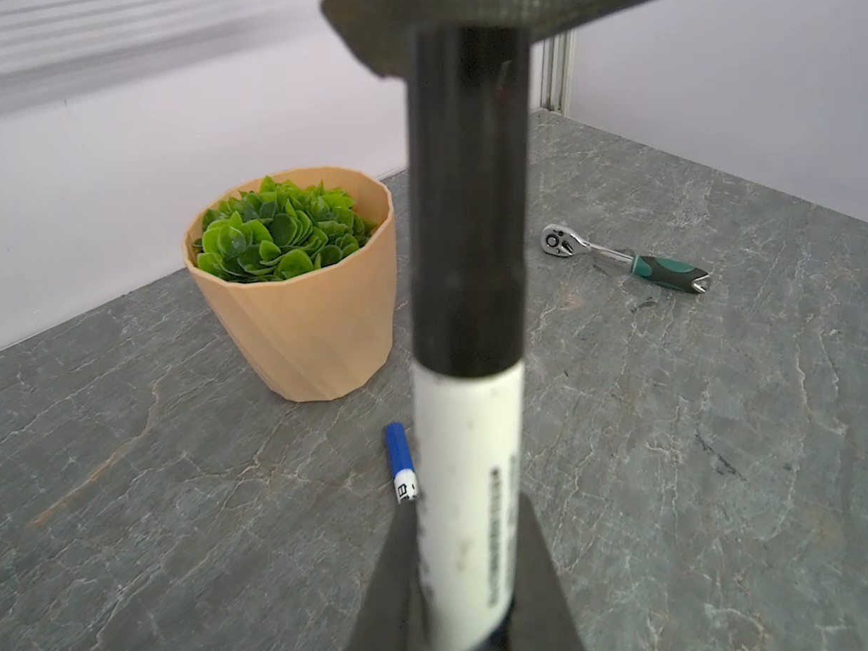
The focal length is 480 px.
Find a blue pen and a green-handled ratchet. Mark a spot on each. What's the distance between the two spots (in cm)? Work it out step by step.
Blue pen: at (399, 452), depth ≈ 30.8 cm
Green-handled ratchet: at (668, 272), depth ≈ 41.5 cm
Gap in the image plane ≈ 24.4 cm
Depth gap = 41.5 − 30.8 = 10.7 cm
Straight-line distance = √(gap in the image plane² + depth gap²) = √(24.4² + 10.7²) = 26.6 cm
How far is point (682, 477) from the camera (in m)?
0.296
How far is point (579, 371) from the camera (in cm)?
36.4
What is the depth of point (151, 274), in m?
0.489
